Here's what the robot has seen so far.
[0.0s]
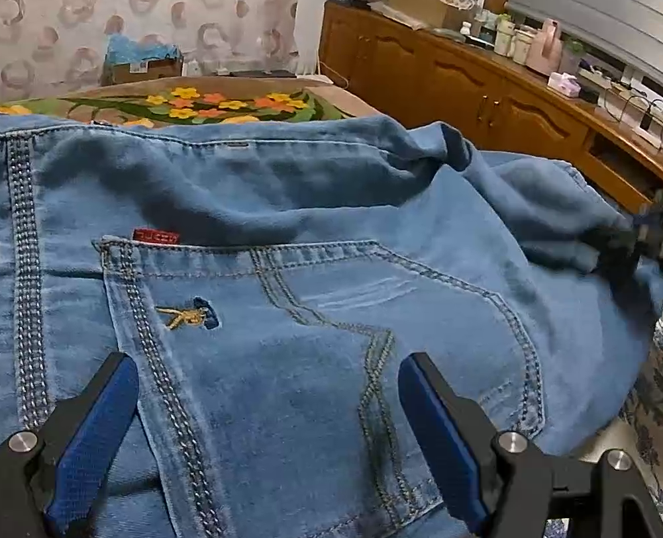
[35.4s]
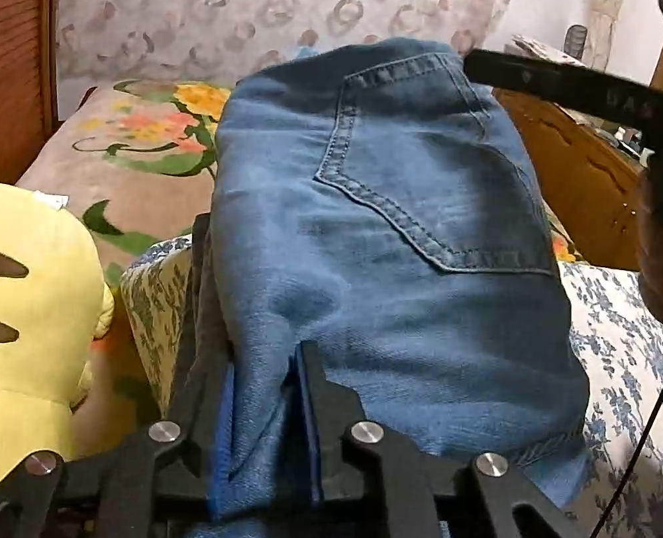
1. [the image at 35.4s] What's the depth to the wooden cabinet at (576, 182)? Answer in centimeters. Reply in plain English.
From where the picture was taken, the wooden cabinet at (576, 182) is about 157.3 centimeters away.
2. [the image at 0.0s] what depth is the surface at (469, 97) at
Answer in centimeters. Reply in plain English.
From the lens, the surface at (469, 97) is about 142.4 centimeters away.
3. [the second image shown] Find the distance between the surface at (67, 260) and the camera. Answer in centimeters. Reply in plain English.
The camera is separated from the surface at (67, 260) by 32.4 centimeters.
